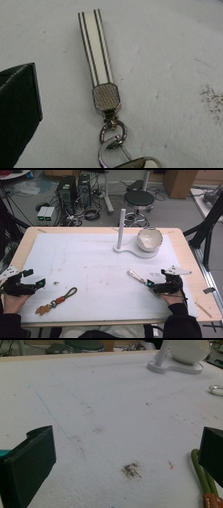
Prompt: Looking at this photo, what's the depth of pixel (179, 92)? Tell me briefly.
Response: 0.162 m.

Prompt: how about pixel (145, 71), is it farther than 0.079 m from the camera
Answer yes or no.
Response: yes

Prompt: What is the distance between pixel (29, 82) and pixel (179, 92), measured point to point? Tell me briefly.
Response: Roughly 0.101 m.

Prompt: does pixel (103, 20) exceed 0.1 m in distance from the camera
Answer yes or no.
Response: yes

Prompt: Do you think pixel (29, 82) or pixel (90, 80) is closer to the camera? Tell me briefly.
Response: Pixel (29, 82) sits closer.

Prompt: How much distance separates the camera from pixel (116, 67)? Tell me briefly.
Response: About 0.180 m from the camera.

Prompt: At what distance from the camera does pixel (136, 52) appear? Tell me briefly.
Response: Pixel (136, 52) sits about 0.186 m away.

